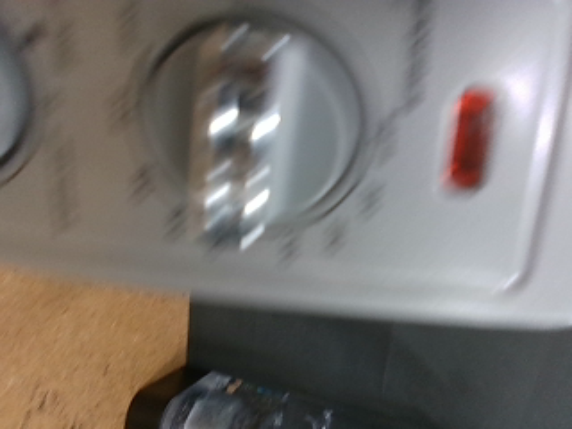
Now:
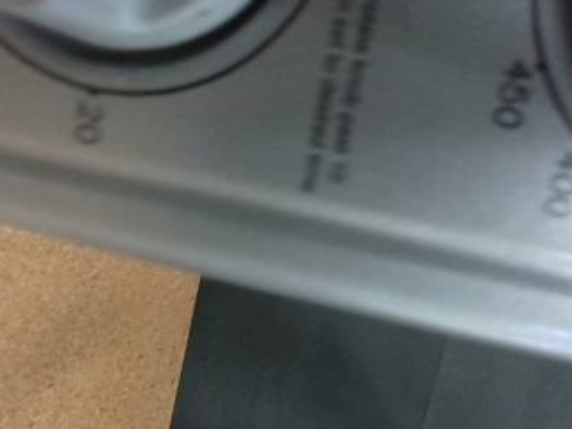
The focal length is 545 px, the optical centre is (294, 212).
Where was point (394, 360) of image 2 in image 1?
hidden
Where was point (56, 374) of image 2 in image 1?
[69, 302]
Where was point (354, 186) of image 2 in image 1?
[86, 223]
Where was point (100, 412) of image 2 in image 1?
[116, 325]
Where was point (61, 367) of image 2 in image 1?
[72, 296]
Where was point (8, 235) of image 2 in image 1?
hidden
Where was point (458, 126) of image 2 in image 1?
[125, 193]
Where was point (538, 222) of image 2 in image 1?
[172, 234]
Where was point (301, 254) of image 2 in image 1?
[70, 256]
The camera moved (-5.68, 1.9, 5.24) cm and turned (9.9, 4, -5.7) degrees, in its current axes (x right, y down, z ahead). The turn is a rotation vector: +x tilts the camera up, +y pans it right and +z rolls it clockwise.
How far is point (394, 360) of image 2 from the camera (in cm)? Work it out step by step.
Match in image 1: hidden, so can't triangulate
Depth ~ 40.7 cm
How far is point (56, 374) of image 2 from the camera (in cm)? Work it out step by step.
Match in image 1: (69, 302)
Lens distortion: small
With the camera's turn undone = (69, 302) rotated by (-9.9, -4, 5.7) degrees = (-1, 380)
Shift in x = -1 - 56 = -57 px
Pixels from centre = -1 - 294 = -295 px
Depth = (focal length * move right - pixels from centre * move ahead) / shift = (545 * (-5.68) - (-295) * 5.24) / (-57) = (-3095.6 - (-1545.8)) / (-57) = -1549.8 / (-57) = 27.2 cm
